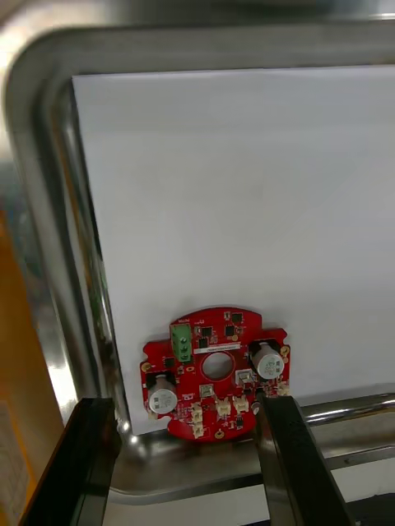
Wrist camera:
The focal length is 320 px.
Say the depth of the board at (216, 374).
around 19.6 centimetres
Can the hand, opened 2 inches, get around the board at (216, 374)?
no
